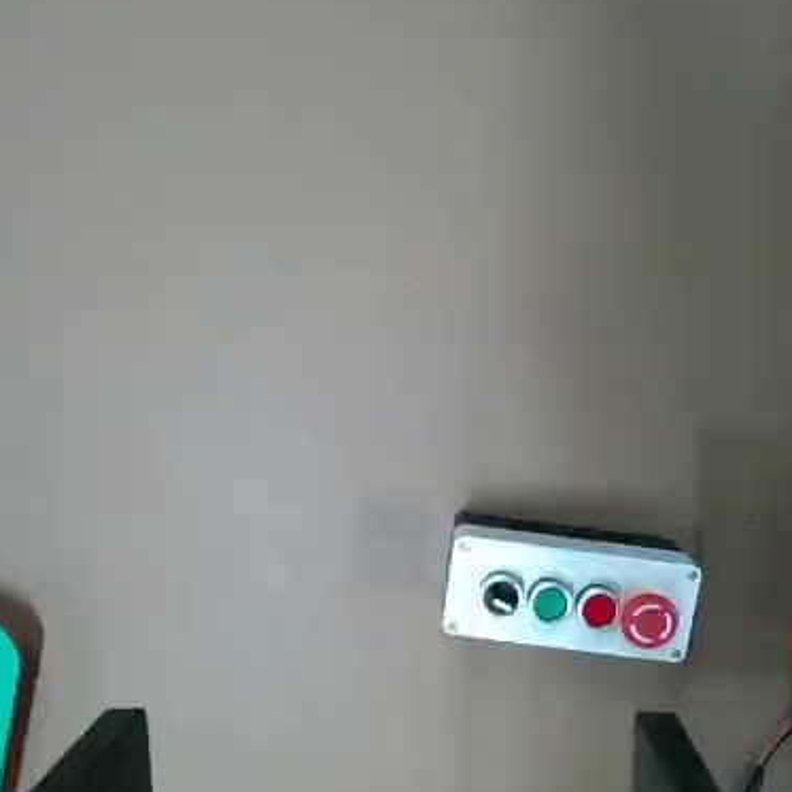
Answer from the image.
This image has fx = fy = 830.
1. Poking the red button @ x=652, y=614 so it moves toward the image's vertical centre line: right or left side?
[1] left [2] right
[2]
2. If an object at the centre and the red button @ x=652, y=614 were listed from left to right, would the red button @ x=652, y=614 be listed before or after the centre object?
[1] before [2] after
[2]
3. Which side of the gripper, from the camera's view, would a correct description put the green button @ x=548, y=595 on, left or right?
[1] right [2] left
[1]
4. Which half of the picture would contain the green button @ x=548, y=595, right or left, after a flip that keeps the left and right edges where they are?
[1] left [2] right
[2]
